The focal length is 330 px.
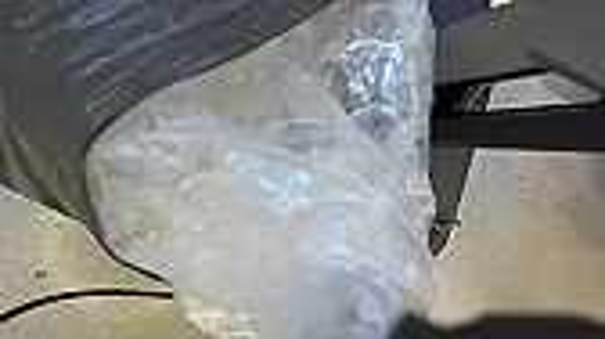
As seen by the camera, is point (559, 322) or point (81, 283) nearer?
point (559, 322)

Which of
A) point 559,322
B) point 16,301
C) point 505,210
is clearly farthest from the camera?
point 505,210

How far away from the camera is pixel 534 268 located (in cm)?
111.8

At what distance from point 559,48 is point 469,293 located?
103.6 cm

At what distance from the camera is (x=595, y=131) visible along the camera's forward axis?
0.175 meters

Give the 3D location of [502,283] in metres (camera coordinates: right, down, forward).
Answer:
(0.653, 0.370, 1.065)

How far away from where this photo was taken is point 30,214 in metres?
0.565

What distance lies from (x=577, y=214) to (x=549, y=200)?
6.84 inches

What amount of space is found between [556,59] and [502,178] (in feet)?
3.278

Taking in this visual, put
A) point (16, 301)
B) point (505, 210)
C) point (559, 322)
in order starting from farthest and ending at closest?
point (505, 210) > point (16, 301) > point (559, 322)

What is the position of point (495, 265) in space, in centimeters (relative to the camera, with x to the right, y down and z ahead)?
(61.8, 30.5, 104.6)

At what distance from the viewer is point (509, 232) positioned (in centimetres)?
105.8

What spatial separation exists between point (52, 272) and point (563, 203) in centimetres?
147.8

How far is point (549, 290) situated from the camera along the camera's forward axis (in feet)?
3.796

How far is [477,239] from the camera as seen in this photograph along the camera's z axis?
3.319 feet

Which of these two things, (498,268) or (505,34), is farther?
(498,268)

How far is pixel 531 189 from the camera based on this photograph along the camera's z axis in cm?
108.2

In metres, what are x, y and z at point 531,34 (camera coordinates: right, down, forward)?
(0.128, -0.076, 0.182)

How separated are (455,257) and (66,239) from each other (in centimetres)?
98.4

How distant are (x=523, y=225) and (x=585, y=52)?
1.121m

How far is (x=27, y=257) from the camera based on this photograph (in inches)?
22.27

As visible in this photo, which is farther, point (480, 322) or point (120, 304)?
point (120, 304)

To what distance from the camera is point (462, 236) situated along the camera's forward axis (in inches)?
38.93
